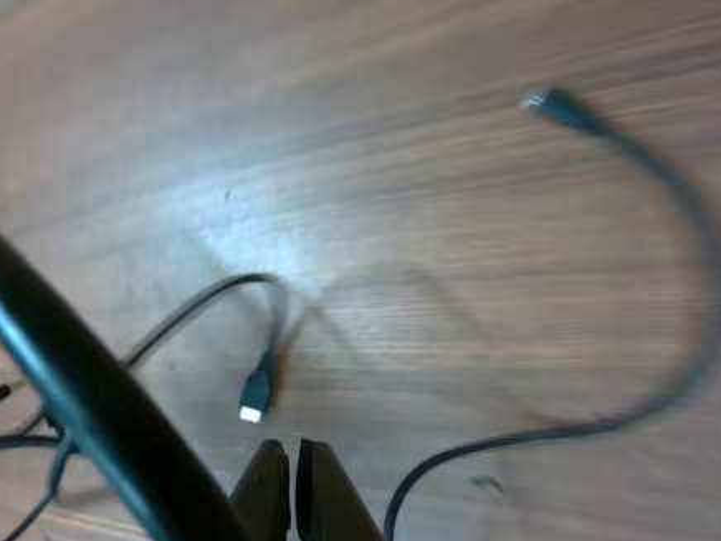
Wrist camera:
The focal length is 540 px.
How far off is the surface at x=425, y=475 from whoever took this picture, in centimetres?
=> 34.1 centimetres
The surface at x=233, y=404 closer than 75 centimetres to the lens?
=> Yes
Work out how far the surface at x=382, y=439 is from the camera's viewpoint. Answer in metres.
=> 0.354 metres
